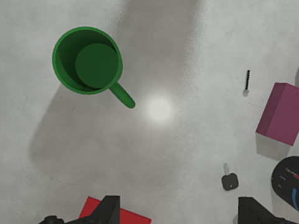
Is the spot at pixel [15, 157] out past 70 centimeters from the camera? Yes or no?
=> no
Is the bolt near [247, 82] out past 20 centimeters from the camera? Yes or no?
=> yes
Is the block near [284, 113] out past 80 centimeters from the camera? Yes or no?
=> no
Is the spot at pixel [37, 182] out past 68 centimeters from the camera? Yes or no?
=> no
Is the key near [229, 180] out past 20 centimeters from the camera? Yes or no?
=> yes
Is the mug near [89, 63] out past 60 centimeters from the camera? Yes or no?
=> no
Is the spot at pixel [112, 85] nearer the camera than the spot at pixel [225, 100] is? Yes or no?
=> yes
